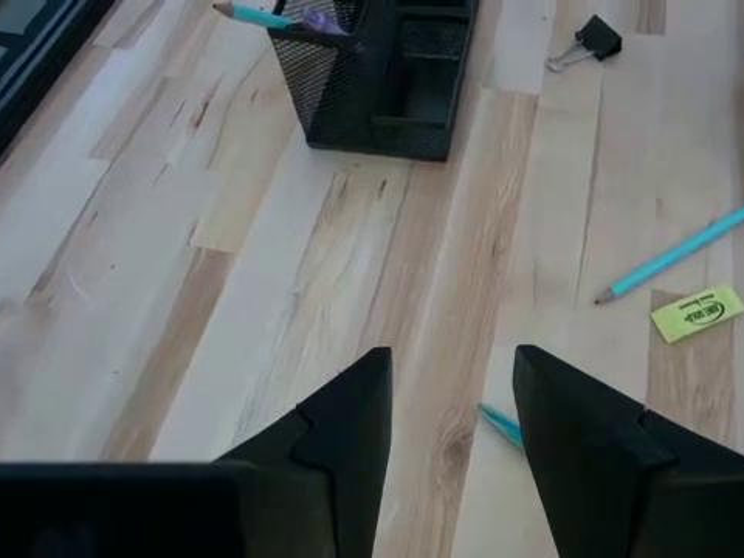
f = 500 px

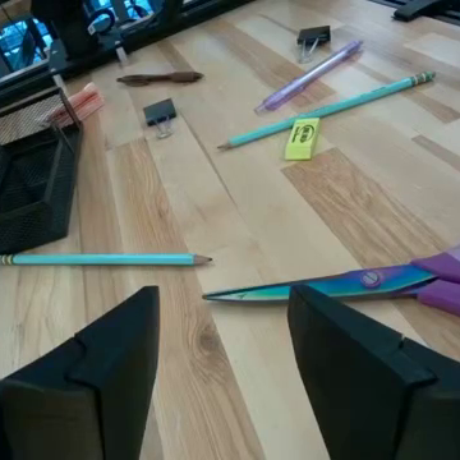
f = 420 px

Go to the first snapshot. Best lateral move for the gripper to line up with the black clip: right.
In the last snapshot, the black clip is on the left.
